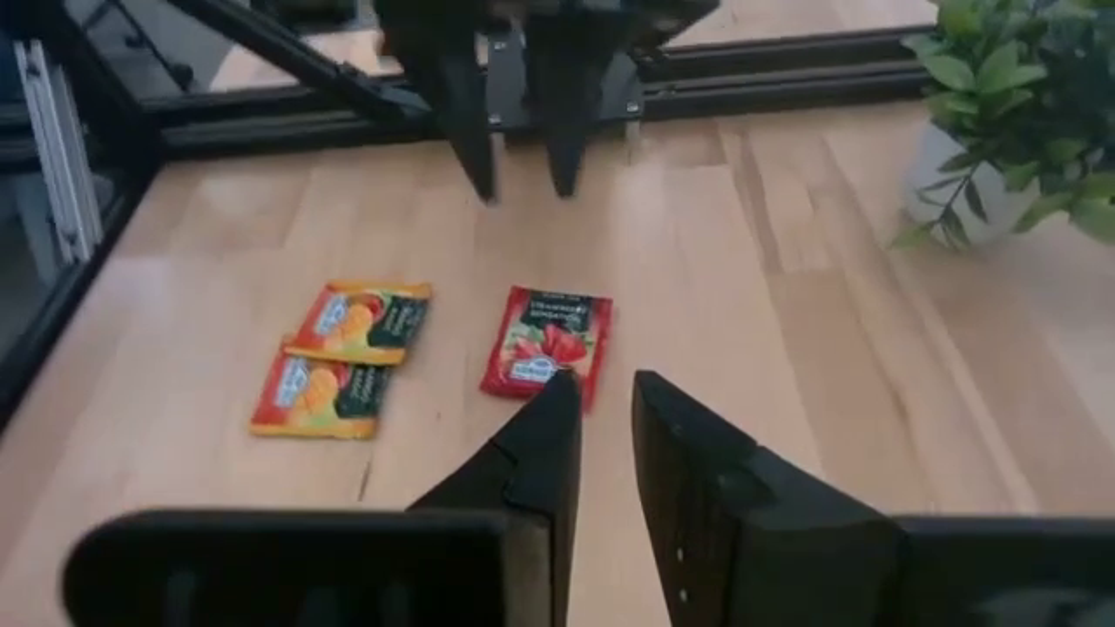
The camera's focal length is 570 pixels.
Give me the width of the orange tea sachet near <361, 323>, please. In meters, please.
0.077
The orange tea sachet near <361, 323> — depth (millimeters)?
355
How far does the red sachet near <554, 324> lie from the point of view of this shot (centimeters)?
34.6
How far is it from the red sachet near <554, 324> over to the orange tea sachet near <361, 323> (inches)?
4.8
